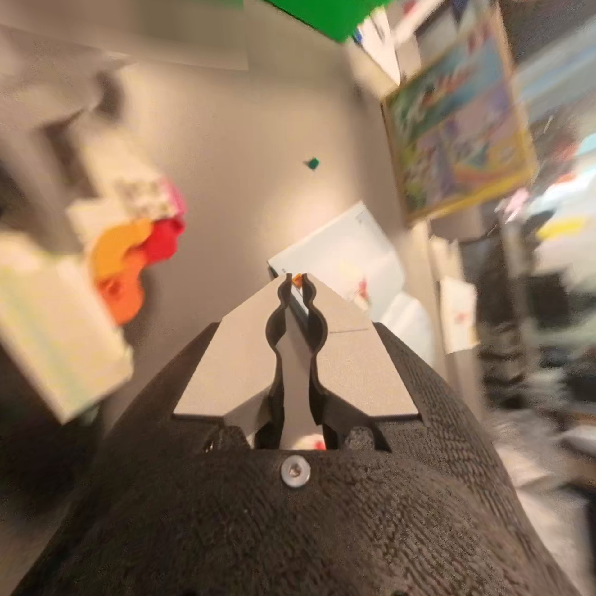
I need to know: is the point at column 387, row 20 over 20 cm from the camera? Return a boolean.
True
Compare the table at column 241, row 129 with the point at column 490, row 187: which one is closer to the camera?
table at column 241, row 129
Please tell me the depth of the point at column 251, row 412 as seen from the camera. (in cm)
6.8
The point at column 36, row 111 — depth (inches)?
2.5
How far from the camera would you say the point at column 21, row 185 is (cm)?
6.1
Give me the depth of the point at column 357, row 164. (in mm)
300
